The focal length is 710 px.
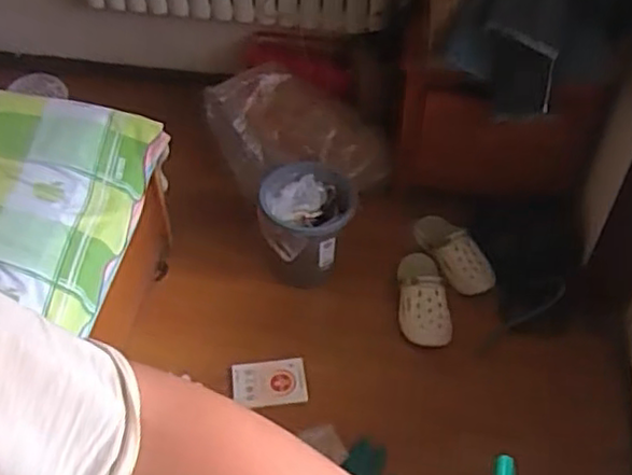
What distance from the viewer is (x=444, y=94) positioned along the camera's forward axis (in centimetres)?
176.6

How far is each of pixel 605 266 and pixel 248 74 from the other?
1088mm

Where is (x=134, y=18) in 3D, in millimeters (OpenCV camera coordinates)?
(-554, -666, 2153)

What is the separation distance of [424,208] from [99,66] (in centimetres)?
116.2

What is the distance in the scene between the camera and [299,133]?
6.807 ft

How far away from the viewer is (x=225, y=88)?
6.558 ft

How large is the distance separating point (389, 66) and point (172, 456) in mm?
1634

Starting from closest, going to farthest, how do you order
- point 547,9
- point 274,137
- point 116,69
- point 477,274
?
point 547,9, point 477,274, point 274,137, point 116,69

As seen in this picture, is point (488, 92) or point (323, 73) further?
point (323, 73)

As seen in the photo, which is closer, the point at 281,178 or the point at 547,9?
the point at 547,9

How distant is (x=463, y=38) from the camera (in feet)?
5.175

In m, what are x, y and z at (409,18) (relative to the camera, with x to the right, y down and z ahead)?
(0.234, -0.546, 1.775)

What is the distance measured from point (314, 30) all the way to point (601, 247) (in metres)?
0.974

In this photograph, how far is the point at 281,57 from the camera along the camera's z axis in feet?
7.105

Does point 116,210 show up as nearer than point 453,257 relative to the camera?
Yes

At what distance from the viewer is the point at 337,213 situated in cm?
182.6

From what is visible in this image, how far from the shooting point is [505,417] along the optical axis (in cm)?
164.0

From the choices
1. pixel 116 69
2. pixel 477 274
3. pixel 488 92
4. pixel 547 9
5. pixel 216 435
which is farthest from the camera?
pixel 116 69

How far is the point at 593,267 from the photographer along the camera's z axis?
185.2cm

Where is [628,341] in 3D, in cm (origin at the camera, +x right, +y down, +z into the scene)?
(69.8, 23.3, 161.4)

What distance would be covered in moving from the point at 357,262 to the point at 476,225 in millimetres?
340

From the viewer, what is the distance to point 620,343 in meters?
1.629

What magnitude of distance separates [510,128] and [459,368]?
1.932 ft
